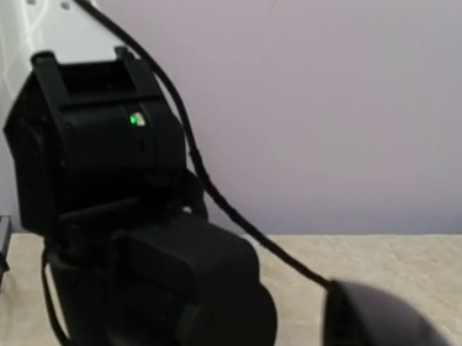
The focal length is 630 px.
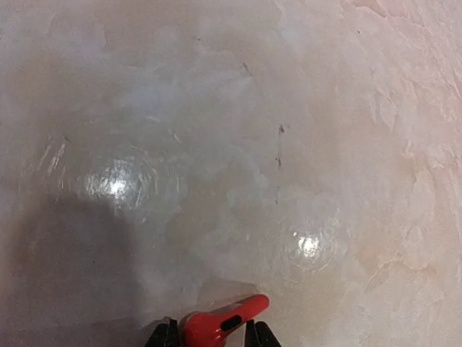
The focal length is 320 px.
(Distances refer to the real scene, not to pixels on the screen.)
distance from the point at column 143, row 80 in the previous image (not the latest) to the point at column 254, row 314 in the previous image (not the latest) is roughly 5 inches
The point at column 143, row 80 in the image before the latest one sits 12 inches from the camera.
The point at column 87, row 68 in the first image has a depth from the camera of 12 inches.
